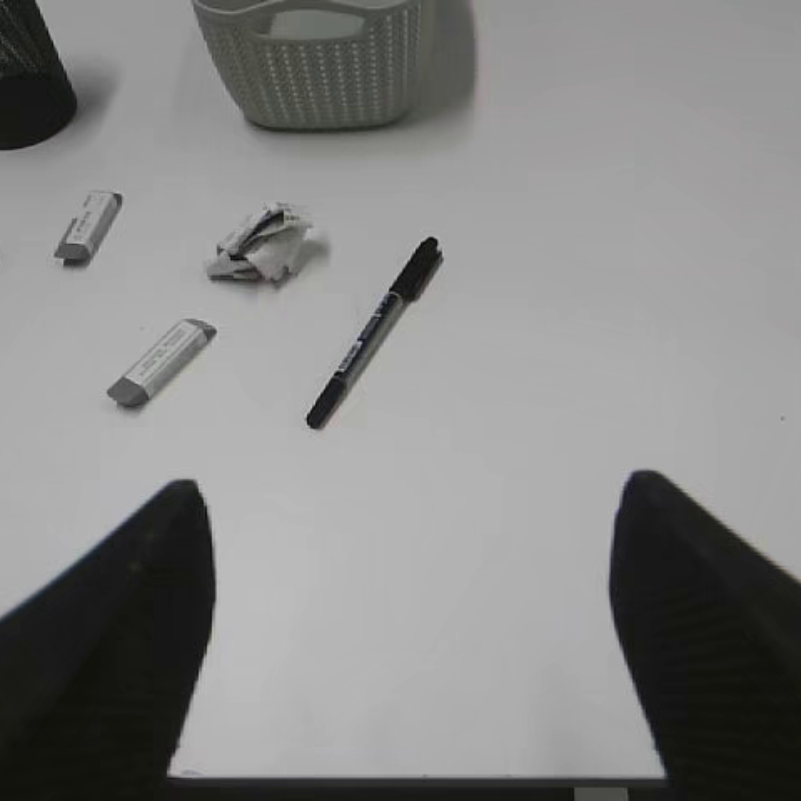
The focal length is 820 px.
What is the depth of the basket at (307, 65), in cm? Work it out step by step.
Physical size ≈ 13.1 cm
Edge pixels: (216, 65), (426, 65)
Size in pixels = 426 − 216 = 210 px
Distance = focal length × physical size / size in pixels = 820 × 13.1 / 210 = 51.2 cm
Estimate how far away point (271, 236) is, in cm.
44.9
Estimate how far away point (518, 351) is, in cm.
42.8
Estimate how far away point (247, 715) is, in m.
0.32
